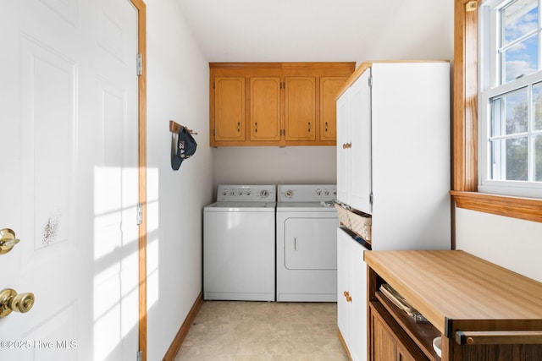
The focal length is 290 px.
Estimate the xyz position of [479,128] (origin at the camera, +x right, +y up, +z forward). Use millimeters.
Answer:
(1055, 261, 1453)

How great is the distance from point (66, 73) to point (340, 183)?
69.9 inches

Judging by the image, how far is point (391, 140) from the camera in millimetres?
1522

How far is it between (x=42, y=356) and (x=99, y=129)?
0.80 meters

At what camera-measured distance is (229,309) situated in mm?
2824

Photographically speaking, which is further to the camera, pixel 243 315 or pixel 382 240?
pixel 243 315

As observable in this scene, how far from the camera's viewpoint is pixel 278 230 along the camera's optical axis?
296cm

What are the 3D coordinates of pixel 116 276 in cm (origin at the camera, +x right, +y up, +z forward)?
(-71, -44, 132)

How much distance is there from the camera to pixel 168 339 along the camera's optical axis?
1.94 metres

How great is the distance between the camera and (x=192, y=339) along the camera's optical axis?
230cm

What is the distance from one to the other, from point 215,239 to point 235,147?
4.03 feet

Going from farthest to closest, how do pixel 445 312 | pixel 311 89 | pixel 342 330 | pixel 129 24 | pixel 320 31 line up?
pixel 311 89 → pixel 320 31 → pixel 342 330 → pixel 129 24 → pixel 445 312

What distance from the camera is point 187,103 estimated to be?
96.9 inches

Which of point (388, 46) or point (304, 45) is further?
point (304, 45)

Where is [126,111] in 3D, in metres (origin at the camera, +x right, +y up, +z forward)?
(-0.71, 0.34, 1.41)

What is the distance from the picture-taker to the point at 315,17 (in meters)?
2.33

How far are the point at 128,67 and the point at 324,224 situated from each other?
7.23 ft

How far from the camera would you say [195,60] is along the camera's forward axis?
2709mm

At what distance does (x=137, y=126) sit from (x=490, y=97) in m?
1.79

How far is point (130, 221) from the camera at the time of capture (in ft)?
4.76

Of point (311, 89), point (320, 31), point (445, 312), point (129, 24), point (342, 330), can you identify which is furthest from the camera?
point (311, 89)

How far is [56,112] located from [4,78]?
188 mm

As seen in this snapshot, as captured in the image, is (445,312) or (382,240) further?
(382,240)
